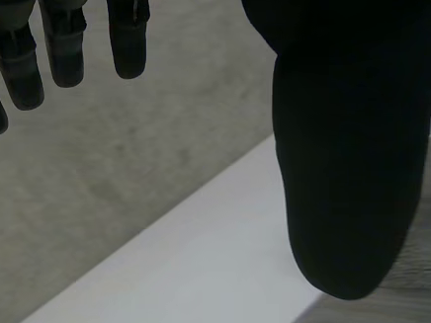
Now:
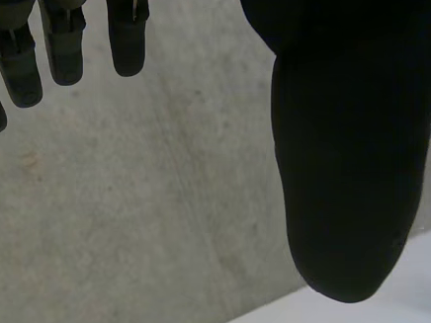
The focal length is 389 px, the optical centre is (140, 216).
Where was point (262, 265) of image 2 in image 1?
[136, 187]
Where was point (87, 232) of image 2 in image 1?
out of view
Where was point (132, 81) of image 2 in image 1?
out of view
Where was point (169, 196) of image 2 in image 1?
[18, 128]
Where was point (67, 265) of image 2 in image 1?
out of view
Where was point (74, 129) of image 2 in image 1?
out of view
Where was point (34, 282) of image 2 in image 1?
out of view
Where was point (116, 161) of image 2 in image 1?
out of view
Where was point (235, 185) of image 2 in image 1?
[90, 106]
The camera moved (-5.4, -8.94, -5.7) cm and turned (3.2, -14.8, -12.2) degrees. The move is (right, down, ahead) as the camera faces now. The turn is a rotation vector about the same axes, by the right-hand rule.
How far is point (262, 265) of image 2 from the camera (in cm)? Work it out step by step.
In image 1: (136, 187)
Lens distortion: small
With the camera's turn undone = (136, 187) rotated by (-3.2, 14.8, 12.2) degrees = (242, 219)
Shift in y = 219 - 265 = -46 px
Pixels from centre = 219 - 216 = 3 px
Depth = (focal length × move down - pixels from centre × move ahead) / shift = (389 × (-8.94) - 3 × (-5.7)) / (-46) = (-3477.66 - (-17.1)) / (-46) = -3460.56 / (-46) = 75.2 cm
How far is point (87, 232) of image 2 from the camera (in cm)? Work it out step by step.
In image 1: out of view, so can't triangulate
Depth by eye ≈ 68.7 cm
